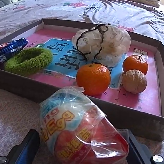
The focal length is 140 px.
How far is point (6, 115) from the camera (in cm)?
14.4
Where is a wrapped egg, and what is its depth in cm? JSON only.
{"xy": [82, 136], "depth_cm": 8.4}
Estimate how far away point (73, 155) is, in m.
0.082
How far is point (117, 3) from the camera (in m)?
0.631
